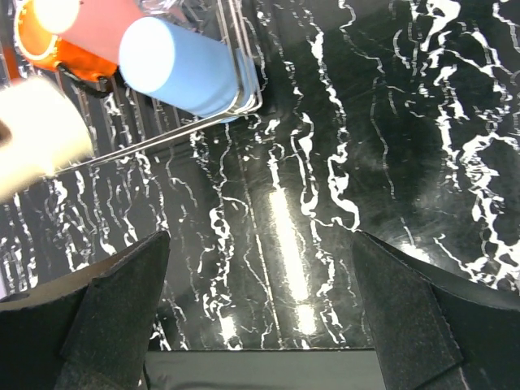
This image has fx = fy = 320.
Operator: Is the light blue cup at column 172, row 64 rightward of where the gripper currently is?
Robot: Nope.
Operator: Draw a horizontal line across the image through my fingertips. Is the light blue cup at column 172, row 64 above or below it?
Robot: Above.
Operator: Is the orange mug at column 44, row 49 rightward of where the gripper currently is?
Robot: Nope.
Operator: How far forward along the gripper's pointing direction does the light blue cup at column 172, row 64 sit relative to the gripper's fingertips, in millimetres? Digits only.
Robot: 166
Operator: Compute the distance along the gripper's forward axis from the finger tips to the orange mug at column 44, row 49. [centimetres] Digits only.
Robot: 29.1
